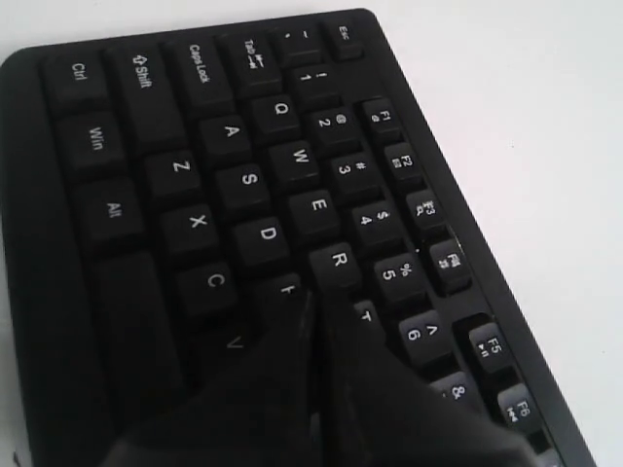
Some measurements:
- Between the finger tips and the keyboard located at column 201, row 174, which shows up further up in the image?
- the keyboard located at column 201, row 174
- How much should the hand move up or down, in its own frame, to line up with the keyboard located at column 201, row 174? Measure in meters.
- up 0.032 meters
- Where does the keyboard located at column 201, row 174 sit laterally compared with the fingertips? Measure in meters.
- left 0.036 meters
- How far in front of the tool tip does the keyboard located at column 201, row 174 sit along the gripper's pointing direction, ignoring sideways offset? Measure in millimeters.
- 47 millimeters
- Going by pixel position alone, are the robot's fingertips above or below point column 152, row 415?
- above
